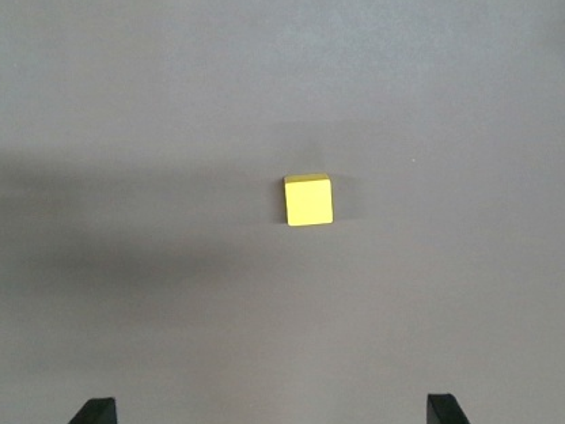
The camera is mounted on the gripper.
Compute the depth of the point at column 457, row 169 in camera coordinates. Roughly is fine.
=> 615 mm
How far off is the point at column 507, row 177 from whoever took this picture? Roughly is fine.
=> 616 mm
Find the real distance, not the image one, between the point at column 394, row 224 and the point at column 333, row 347. Roughly is fine.
=> 176 mm
what is distance of the point at column 394, row 224 to the camera
Roughly is fine.
=> 631 mm
camera to the point at column 166, row 93 distance pls
Roughly is fine.
=> 595 mm
